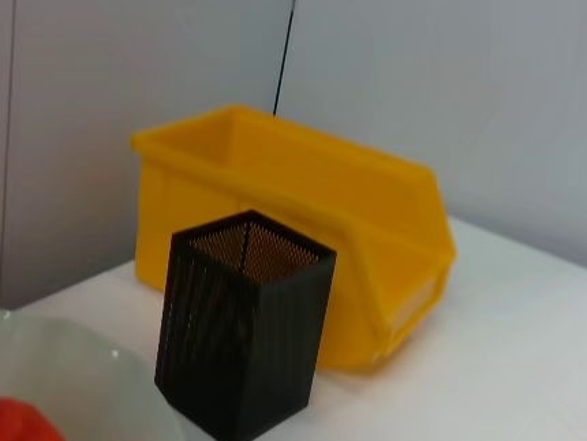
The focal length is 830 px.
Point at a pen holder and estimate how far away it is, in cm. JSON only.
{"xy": [249, 281], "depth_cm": 43.9}
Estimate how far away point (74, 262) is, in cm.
68.5
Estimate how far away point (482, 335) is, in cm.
63.9
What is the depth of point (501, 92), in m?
0.82
